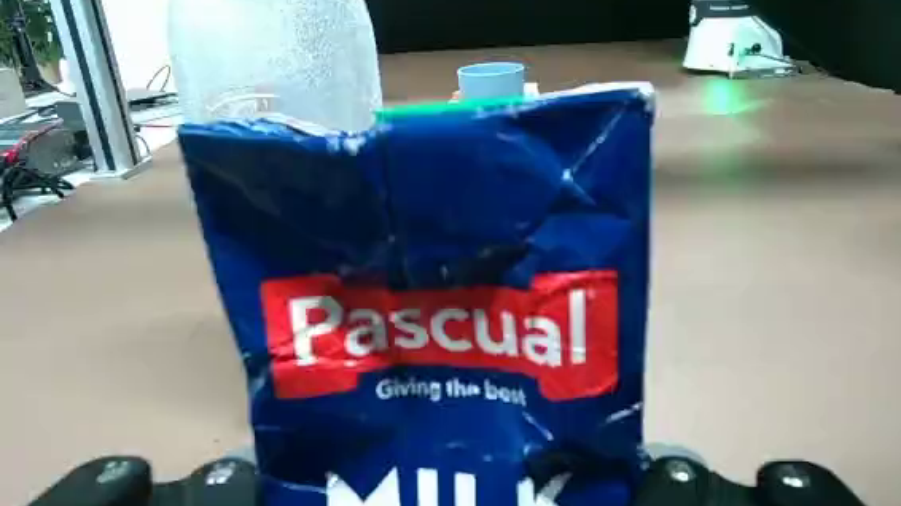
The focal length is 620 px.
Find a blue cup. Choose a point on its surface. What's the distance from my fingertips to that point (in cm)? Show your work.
Where the fingertips would meet: at (479, 403), depth ≈ 15.6 cm
Blue cup: at (494, 78), depth ≈ 68.8 cm
Forward = object depth - fingertip depth = 68.8 - 15.6 = 53.2 cm
Right of the fingertips ≈ -1.2 cm
Down from the fingertips ≈ -18.9 cm
Distance = √(forward² + right² + down²) = √(53.2² + (-1.2)² + (-18.9)²) = 56.5 cm
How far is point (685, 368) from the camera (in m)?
0.354
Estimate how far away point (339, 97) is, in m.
0.259
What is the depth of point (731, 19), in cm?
123.8
